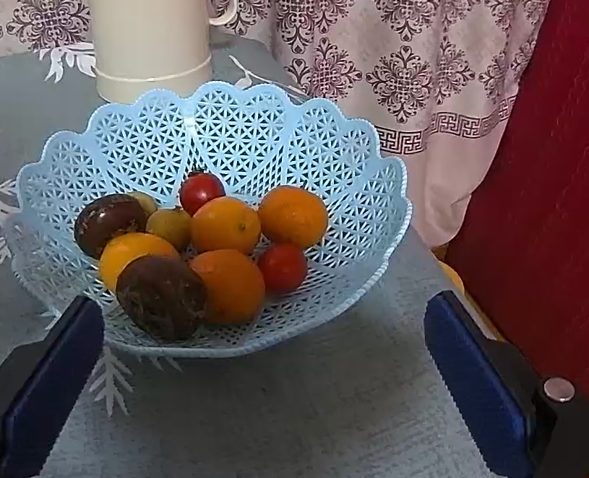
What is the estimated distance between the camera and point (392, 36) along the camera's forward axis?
706 millimetres

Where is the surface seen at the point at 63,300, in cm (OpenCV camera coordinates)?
(-10.0, 2.9, 17.5)

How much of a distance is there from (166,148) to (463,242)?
1.055m

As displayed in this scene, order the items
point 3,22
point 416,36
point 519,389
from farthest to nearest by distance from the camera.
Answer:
point 416,36
point 3,22
point 519,389

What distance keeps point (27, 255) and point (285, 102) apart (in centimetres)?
19.6

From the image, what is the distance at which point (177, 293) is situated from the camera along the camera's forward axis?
7.02 inches

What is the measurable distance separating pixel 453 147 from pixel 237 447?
2.924 ft

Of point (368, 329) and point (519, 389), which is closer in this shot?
point (519, 389)

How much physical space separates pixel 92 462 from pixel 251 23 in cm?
66.7

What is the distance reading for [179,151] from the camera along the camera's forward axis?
0.302 meters

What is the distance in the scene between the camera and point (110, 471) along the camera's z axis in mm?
157

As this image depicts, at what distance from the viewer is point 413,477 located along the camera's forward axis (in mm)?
161

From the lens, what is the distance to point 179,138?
0.302 metres

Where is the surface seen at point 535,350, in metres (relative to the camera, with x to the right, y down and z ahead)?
(0.594, 0.292, 0.964)

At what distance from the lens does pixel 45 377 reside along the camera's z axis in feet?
0.256

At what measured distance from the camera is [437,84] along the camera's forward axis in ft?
2.731

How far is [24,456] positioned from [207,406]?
0.126 m

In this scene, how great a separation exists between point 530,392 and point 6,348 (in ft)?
0.751

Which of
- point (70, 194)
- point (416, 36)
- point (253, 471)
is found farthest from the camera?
point (416, 36)

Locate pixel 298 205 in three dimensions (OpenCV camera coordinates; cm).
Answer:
(0.2, -1.8, 23.9)

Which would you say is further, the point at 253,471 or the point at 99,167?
the point at 99,167

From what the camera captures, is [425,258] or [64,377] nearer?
[64,377]

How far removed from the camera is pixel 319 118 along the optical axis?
289mm
